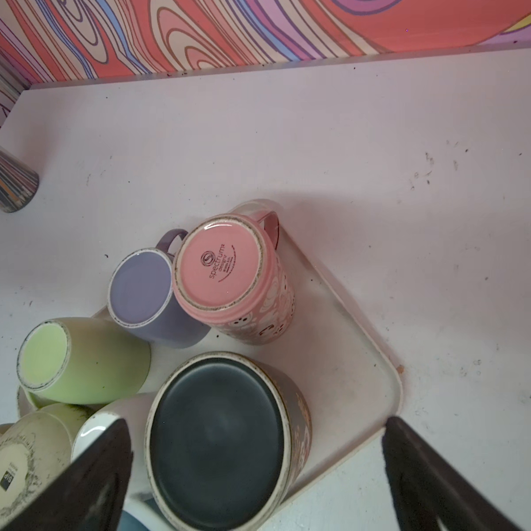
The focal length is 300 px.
Which side of the pink mug near (232, 284), left or right in the image, would need padding to protect it from a sideways knock against the green mug near (84, 362)? left
Suppose the pink mug near (232, 284) stays put and the green mug near (84, 362) gets nudged toward it. Seen from the camera, does the green mug near (84, 362) slide left or right? right
